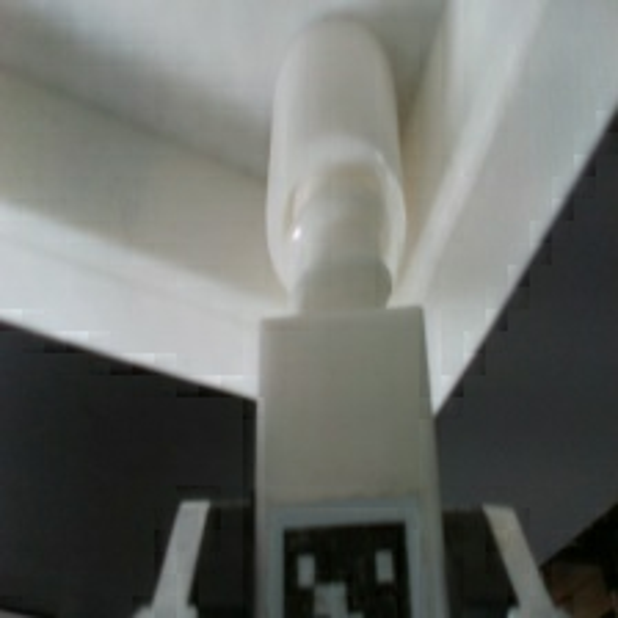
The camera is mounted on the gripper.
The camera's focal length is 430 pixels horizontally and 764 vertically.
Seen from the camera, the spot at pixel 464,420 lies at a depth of 7.7 inches.
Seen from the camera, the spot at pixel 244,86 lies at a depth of 4.6 inches.
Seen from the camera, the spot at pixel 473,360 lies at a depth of 6.9 inches.
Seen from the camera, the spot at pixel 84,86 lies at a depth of 4.6 inches.
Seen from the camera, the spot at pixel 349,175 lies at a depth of 3.6 inches.
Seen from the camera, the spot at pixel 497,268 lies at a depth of 4.4 inches.
